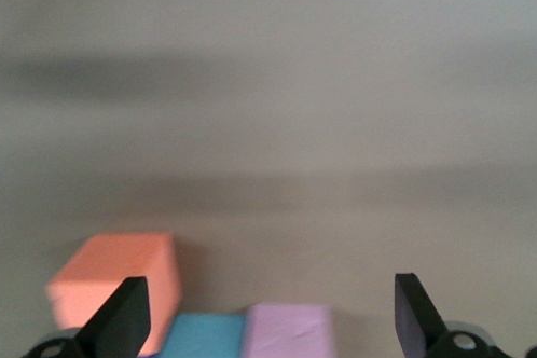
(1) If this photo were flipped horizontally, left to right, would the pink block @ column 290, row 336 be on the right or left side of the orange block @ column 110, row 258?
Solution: Left
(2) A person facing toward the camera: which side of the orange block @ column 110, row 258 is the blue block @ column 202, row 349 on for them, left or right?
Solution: Left
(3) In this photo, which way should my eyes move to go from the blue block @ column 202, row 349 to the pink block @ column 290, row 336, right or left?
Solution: Right
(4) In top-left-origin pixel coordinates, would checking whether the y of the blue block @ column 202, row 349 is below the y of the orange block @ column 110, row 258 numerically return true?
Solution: No
